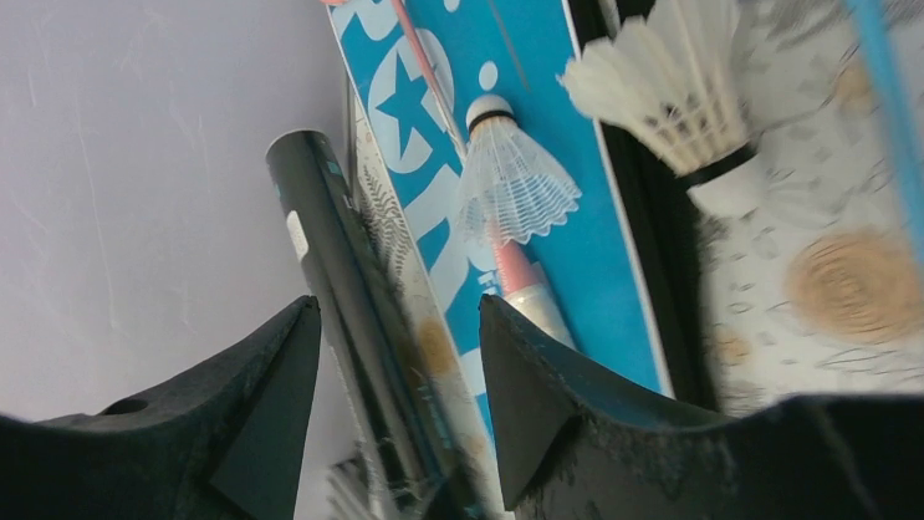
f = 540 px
Q1. After mirroring the image left-to-right, is the feather shuttle at (665, 87) on the left or right side?
(A) left
(B) right
A1. A

Q2. Suppose you skip the dark tube at (331, 224) except when it is farther from the camera than the feather shuttle at (665, 87). Do you skip the dark tube at (331, 224)?
(A) no
(B) yes
A2. A

Q3. Which gripper side, right or left, should face away from the feather shuttle at (665, 87) for a sideways push, as the camera sees it?
(A) left
(B) right
A3. A

Q4. If a sensor reports each object's distance from the lens in meters, which reading would be lower, the dark tube at (331, 224) or the feather shuttle at (665, 87)?
(A) the feather shuttle
(B) the dark tube
A4. A

